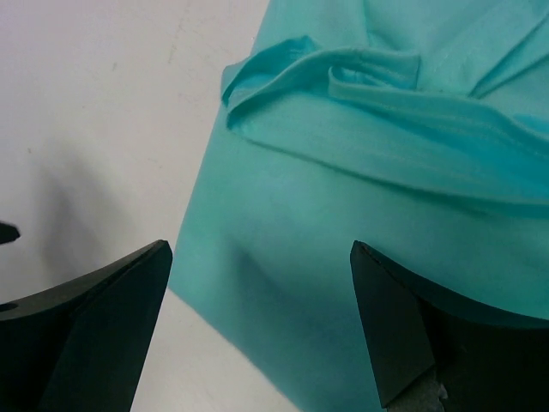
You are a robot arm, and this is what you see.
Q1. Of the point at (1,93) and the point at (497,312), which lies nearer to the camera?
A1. point at (497,312)

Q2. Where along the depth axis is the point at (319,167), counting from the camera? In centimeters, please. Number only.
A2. 19.2

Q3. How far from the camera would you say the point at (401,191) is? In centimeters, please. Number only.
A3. 17.0

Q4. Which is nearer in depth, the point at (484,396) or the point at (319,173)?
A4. point at (484,396)

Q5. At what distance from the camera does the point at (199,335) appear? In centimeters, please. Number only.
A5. 24.6

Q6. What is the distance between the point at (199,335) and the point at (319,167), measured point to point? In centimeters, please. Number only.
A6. 15.2

